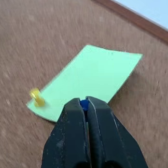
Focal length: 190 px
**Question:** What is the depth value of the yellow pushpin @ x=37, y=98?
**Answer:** around 12.1 centimetres

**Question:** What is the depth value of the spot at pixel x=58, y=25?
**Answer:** around 19.0 centimetres

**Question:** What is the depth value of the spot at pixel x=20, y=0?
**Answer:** around 22.0 centimetres

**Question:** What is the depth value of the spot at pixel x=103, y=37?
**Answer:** around 18.4 centimetres

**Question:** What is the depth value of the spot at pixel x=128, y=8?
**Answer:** around 22.1 centimetres

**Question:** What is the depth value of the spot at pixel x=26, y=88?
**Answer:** around 13.6 centimetres

